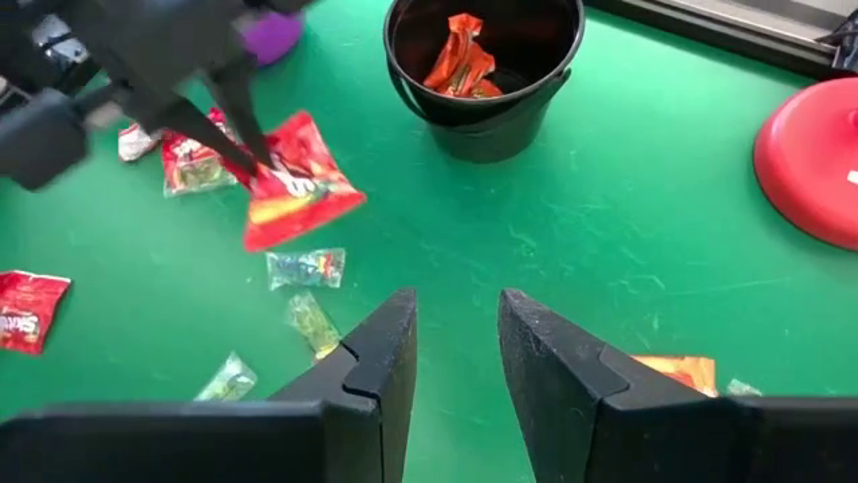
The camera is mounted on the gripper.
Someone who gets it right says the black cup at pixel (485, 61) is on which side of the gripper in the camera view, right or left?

right

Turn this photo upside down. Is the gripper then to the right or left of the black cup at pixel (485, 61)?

right

